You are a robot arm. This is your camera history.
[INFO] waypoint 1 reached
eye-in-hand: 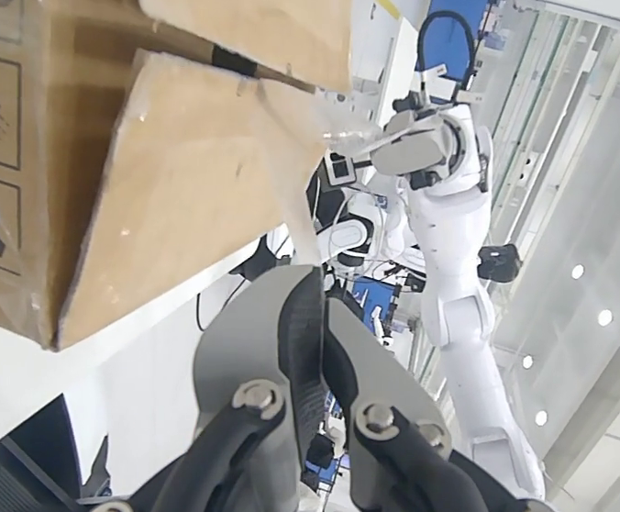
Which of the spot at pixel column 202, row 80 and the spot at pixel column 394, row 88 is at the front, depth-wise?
spot at pixel column 202, row 80
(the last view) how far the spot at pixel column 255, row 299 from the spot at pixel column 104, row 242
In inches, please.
3.1
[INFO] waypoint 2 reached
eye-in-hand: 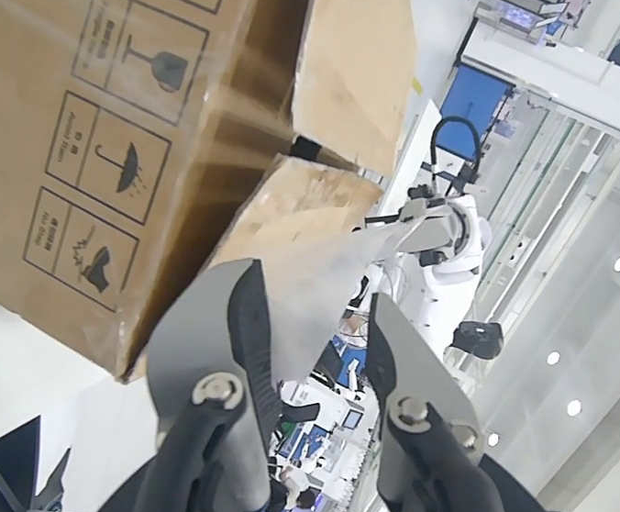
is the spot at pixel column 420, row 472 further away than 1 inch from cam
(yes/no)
Yes.
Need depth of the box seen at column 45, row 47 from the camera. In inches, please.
6.6
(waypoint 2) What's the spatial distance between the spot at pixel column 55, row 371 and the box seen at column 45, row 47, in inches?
13.3
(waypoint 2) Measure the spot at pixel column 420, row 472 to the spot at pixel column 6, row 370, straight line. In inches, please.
15.4
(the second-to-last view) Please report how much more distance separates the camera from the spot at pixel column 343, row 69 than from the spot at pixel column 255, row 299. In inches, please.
10.5
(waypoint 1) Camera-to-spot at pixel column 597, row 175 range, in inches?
237.3
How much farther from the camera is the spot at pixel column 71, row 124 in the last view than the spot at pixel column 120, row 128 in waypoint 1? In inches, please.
1.2
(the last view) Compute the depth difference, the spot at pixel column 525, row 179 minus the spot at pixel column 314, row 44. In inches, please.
256.1
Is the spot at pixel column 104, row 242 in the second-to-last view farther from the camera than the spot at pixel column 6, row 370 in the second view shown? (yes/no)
No.
